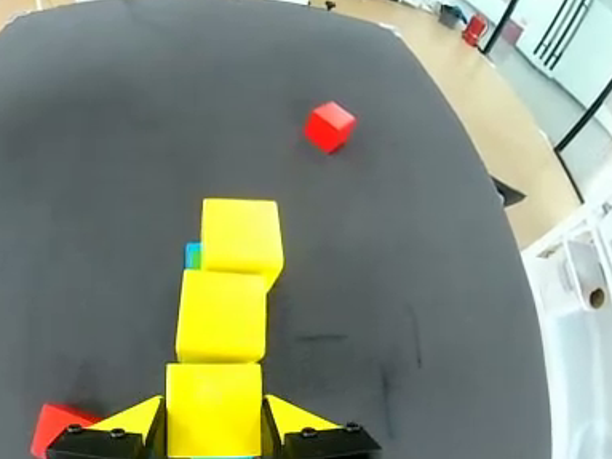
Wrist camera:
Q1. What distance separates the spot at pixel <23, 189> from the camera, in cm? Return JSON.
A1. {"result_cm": 19.2}

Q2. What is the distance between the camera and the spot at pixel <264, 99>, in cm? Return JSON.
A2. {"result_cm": 30.7}

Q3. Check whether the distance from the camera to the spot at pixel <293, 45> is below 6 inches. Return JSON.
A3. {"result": false}

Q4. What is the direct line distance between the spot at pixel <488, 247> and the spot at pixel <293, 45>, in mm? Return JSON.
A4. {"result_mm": 317}

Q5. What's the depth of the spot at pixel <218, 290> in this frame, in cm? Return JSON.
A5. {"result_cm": 11.2}

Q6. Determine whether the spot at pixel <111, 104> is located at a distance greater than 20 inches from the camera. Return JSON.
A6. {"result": false}

